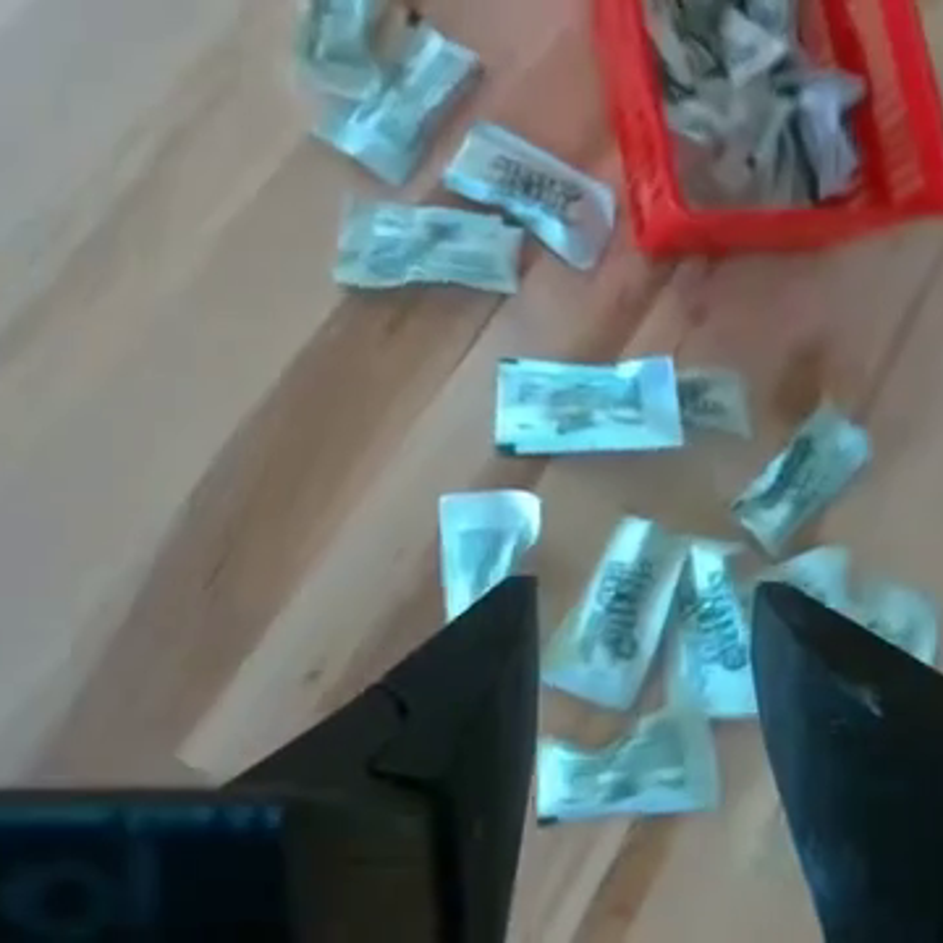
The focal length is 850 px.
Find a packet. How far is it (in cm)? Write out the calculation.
Position in the image: (577, 407)
Endpoints: (495, 407), (676, 404)
Apparent span = √((676 - 495)² + (407 - 404)²) = 181 px
True span ≈ 6.1 cm
Depth = focal length × true span / apparent span = 850 × 6.1 / 181 = 28.6 cm
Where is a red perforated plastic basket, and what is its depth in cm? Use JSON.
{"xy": [902, 134], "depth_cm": 30.8}
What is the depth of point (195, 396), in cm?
26.1
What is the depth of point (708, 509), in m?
0.305
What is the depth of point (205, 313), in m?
0.266
